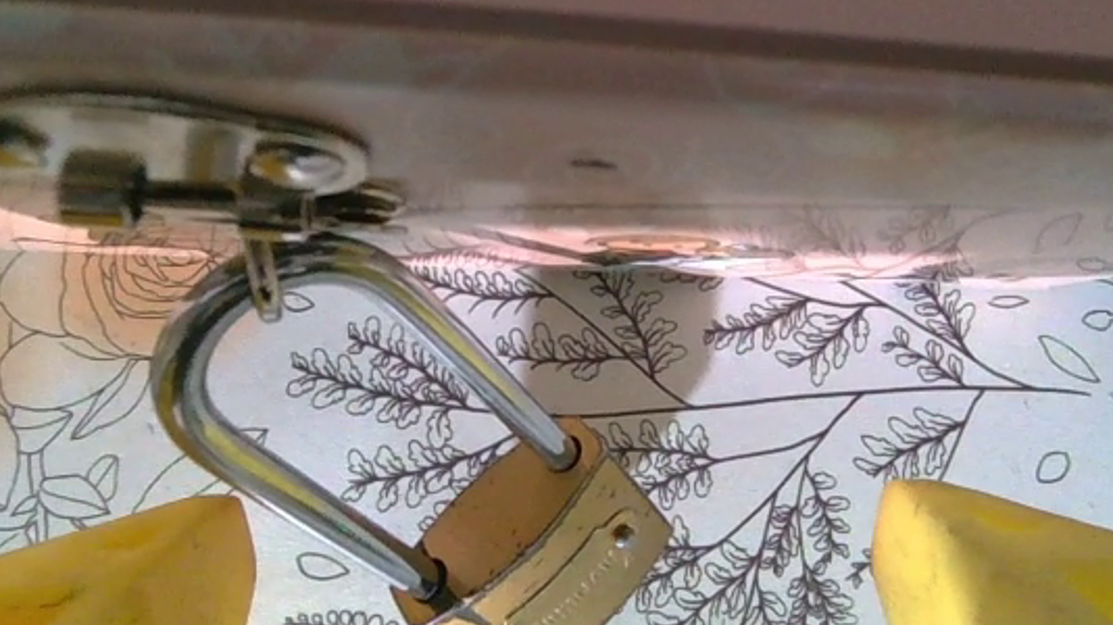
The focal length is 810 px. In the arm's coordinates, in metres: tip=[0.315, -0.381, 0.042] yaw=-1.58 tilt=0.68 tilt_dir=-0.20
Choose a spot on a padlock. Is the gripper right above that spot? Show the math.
Padlock: pixel (536, 551)
Where the gripper would land: (562, 529)
Gap right in the image: about -0.003 m
Gap up in the image: about -0.001 m
Image right, in the arm's axes = (cos(yaw), sin(yaw)) = (cos(-1.58), sin(-1.58)) = (-0.009, -1.000)
Image up, in the arm's axes = (-sin(yaw), cos(yaw)) = (1.000, -0.009)
Move = gap right * image right + gap up * image up = -0.003 * (-0.009, -1.000) + (-0.001) * (1.000, -0.009) = (-0.001, 0.003) m
New position = tip + move = (0.315, -0.381) + (-0.001, 0.003) = (0.314, -0.378) m
Distance to move = sqrt((-0.001)^2 + 0.003^2) = 0.003 m
Lined up (within 0.02 m)? 0.003 < 0.02, so yes
